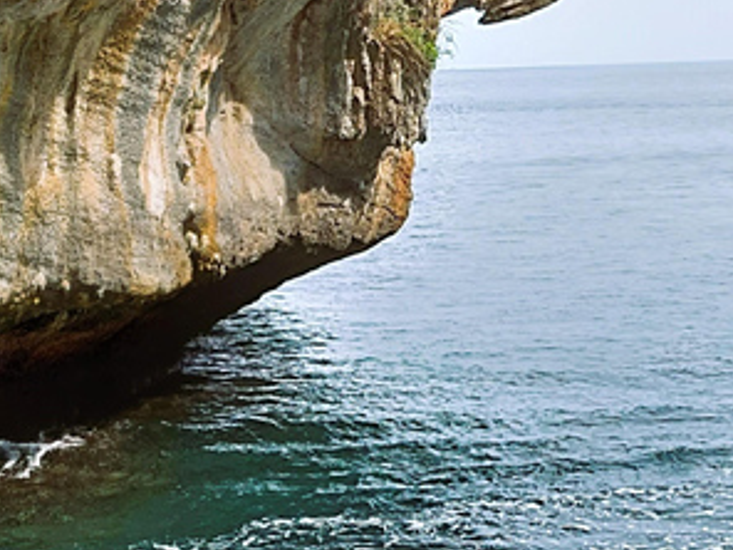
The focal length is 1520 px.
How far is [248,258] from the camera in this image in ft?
46.8

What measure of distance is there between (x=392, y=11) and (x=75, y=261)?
463cm

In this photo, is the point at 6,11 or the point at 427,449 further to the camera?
the point at 427,449

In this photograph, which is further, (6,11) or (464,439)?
(464,439)

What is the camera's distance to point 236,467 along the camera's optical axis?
1380 cm

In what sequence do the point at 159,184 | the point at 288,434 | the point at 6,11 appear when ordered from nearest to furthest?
1. the point at 6,11
2. the point at 159,184
3. the point at 288,434

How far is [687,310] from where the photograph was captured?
26.3m

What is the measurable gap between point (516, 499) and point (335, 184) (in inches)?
143

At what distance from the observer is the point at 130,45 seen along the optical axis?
37.2 feet

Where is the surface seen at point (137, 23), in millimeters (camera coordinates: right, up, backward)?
(-1684, 1846, -11161)

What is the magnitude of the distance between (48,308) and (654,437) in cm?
742

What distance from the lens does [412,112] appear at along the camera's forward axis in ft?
50.4

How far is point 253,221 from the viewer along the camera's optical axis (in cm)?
1421

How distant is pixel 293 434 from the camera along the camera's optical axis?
15305 millimetres

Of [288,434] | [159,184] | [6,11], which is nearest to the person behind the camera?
[6,11]

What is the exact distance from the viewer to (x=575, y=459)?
51.1 ft

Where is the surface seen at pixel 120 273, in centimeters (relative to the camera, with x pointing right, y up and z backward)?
(-199, 1, -1220)

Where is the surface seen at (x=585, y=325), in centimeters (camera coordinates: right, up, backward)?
(342, -81, -2444)

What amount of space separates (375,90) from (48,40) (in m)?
4.74

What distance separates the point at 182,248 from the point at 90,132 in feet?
5.21

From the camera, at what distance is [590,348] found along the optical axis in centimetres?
2229

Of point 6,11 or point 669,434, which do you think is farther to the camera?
point 669,434

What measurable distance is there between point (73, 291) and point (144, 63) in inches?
75.5
